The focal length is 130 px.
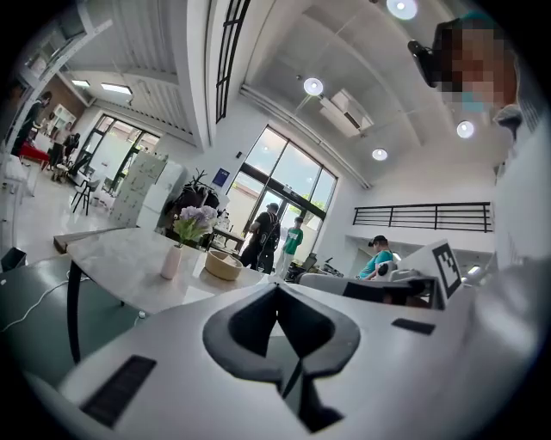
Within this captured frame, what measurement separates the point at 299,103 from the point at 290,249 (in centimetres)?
512.0

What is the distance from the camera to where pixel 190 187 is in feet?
7.733

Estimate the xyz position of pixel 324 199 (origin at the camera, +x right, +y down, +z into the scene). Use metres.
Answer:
(1.930, -0.791, 4.979)

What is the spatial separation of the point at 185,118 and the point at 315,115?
4.245 m

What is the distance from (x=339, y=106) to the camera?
2930 mm

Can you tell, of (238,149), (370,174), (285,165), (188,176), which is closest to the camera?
(188,176)

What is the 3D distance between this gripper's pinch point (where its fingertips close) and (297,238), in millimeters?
3171

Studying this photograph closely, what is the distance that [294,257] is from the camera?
451.7 centimetres

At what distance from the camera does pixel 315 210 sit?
185.68 inches

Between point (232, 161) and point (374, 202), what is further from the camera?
point (374, 202)

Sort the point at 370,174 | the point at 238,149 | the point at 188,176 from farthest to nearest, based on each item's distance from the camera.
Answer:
the point at 370,174 → the point at 238,149 → the point at 188,176

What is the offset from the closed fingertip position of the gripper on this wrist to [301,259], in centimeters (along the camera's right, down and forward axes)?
(95.0, 140.4, 451.3)

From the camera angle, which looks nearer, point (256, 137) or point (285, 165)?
point (256, 137)

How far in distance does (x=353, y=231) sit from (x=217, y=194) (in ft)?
16.761

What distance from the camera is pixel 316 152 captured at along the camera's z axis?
440.1cm

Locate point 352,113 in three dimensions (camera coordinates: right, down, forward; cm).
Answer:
(209.6, -289.5, 266.4)

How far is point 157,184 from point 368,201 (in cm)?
706.7

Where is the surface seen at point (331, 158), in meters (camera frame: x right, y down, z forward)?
(2.235, -2.437, 4.675)

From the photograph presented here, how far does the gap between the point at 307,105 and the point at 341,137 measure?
1862mm

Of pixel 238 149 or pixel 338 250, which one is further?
pixel 338 250

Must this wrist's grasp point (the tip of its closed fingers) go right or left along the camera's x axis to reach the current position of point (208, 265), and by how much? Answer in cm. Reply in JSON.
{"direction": "left", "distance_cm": 35.5}

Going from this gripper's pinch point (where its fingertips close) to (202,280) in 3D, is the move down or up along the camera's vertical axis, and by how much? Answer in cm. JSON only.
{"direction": "down", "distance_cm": 22.0}

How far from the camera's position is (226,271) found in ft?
1.999

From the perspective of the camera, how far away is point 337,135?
4.460m

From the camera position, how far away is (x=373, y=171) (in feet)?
16.461

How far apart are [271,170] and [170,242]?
3864mm

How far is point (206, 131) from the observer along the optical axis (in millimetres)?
2453
